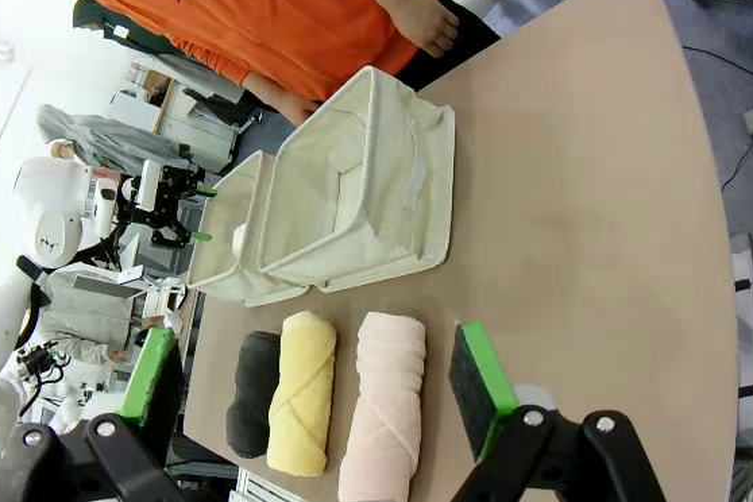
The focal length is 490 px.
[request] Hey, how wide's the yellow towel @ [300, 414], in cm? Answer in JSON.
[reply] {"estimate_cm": 7.4}
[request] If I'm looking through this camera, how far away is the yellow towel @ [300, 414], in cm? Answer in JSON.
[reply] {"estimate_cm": 60.6}
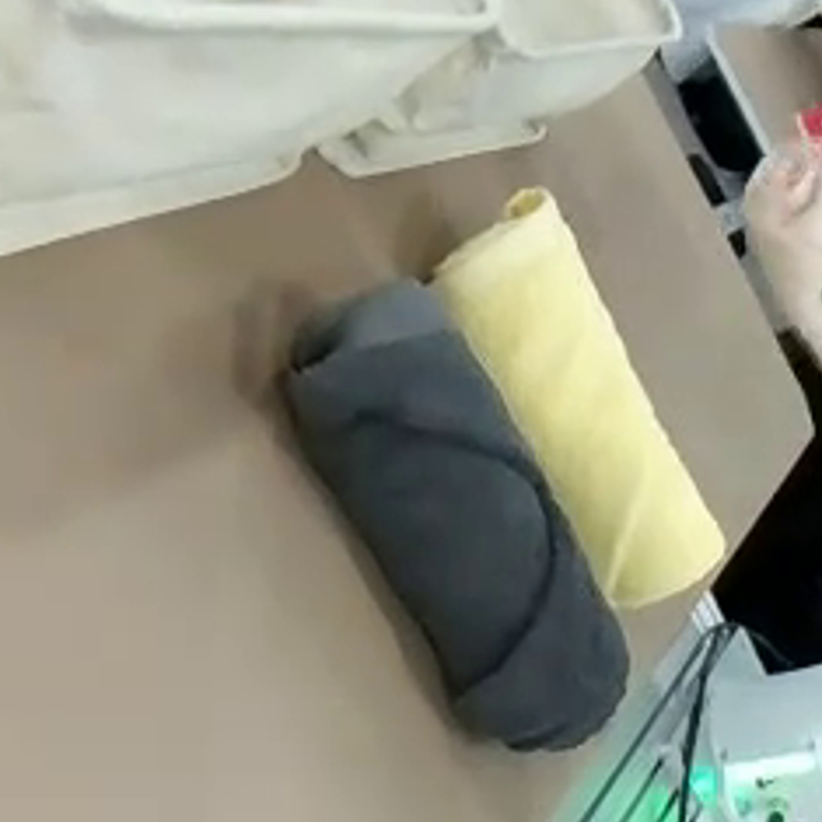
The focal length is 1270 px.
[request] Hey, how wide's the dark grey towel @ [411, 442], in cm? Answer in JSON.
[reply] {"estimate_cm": 7.5}
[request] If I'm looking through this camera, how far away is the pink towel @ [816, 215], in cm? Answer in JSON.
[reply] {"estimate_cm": 69.0}
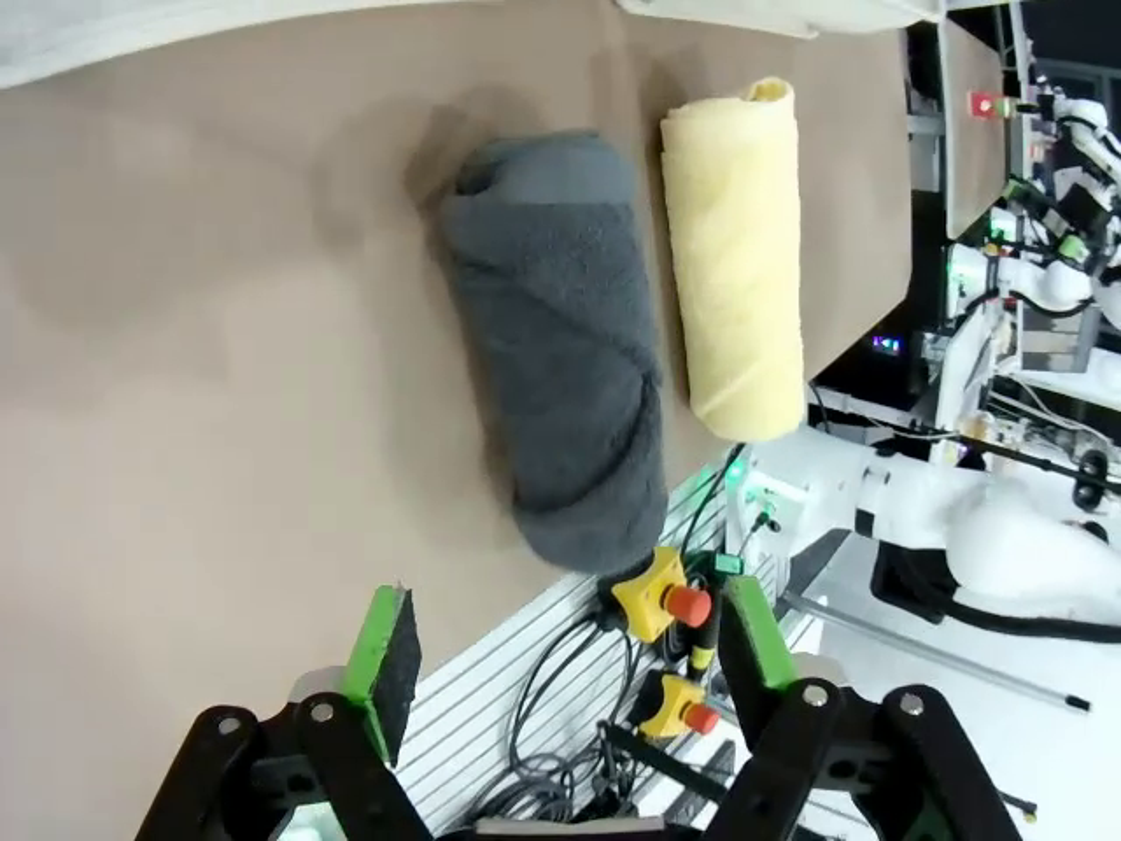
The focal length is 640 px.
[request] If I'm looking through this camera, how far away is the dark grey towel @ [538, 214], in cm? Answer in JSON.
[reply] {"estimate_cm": 22.2}
